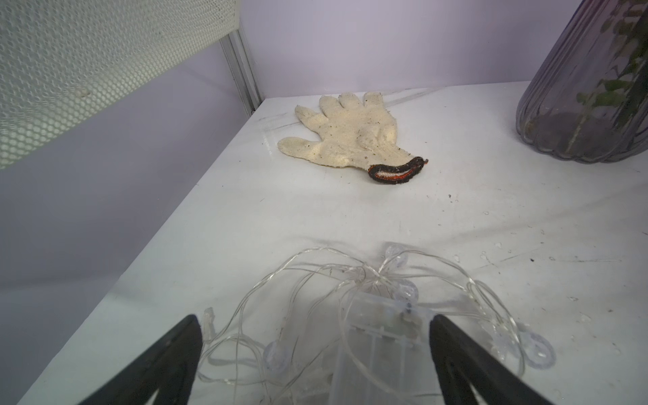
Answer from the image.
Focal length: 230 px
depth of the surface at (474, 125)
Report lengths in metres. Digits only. 0.272
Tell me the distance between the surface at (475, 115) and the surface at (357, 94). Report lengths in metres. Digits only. 0.177
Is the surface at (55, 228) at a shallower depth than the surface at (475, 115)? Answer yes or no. Yes
